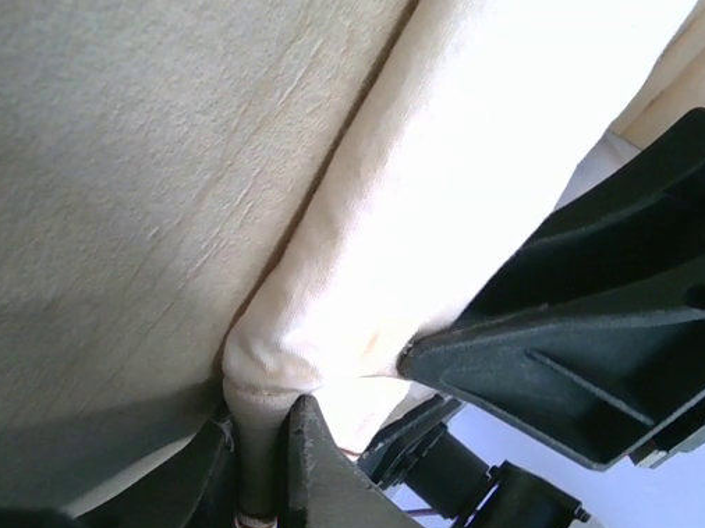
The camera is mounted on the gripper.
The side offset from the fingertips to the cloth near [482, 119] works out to 1.7 in to the right.
